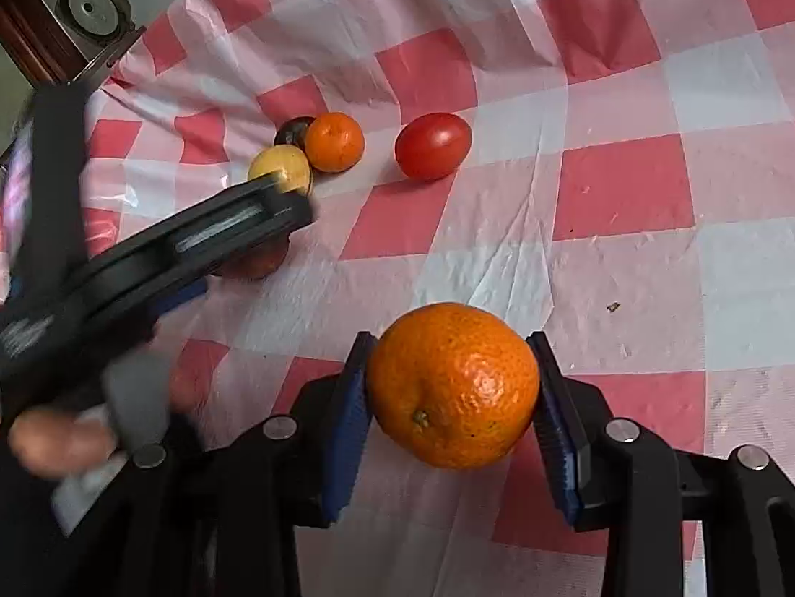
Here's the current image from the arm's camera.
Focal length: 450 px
Can you tell how far the red-and-white checked tablecloth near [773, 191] is from the camera? (Unit: centimetres) Answer in JSON. Answer: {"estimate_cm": 13.2}
Quick one: is the red tomato under 10 centimetres wide? Answer in JSON. Answer: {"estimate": true}
